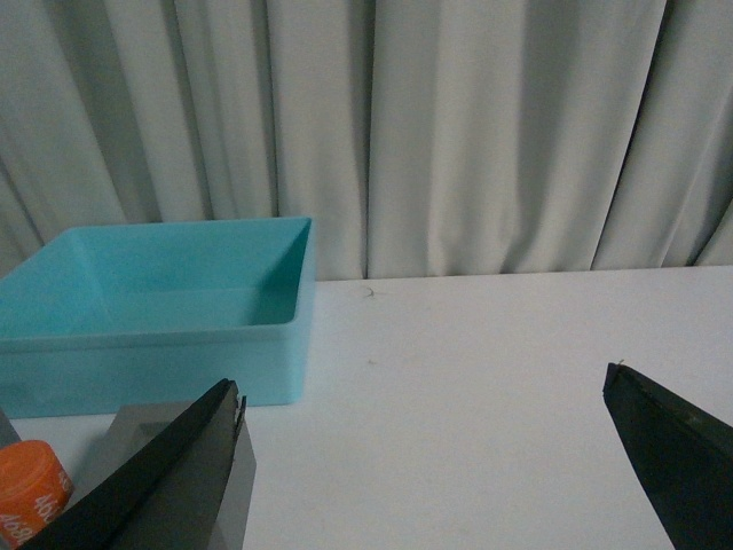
For the fingertips to be even with the rectangular-recess cube @ (132,434), the arm must advance 5.6 in.
The horizontal offset in the image from the tool tip to the rectangular-recess cube @ (132,434) is 6.8 in to the left.
For the TCP to aim directly at the orange cylinder @ (29,487), the required in-plane correction is 8.7 in to the left and 7.3 in down.
The approach-axis offset between the TCP and the orange cylinder @ (29,487) is 4.1 in.
